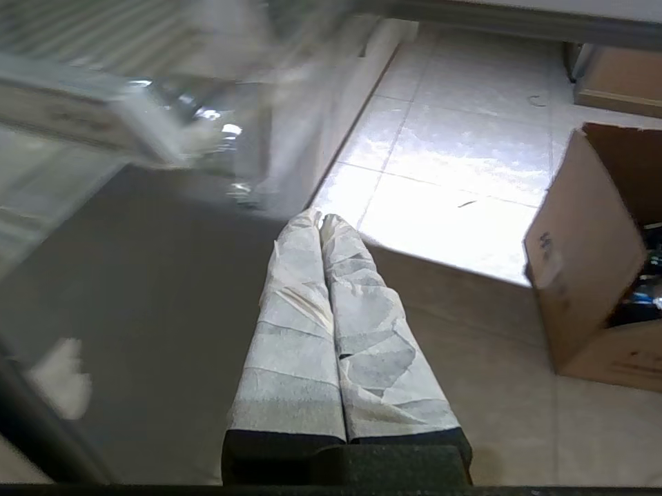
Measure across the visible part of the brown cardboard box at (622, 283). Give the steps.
Real size ≈ 65.9 cm
Opposite edges: (622, 128), (622, 384)
Apparent size = 384 - 128 = 256 px
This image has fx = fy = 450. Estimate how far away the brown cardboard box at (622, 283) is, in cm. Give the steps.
Distance from the camera = focal length × real size / apparent size = 450 × 65.9 / 256 = 115.8 cm
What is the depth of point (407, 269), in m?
1.371
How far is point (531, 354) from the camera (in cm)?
116.1
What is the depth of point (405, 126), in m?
1.938
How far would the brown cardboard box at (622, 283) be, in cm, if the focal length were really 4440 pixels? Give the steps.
Distance from the camera = focal length × real size / apparent size = 4440 × 65.9 / 256 = 1143.0 cm
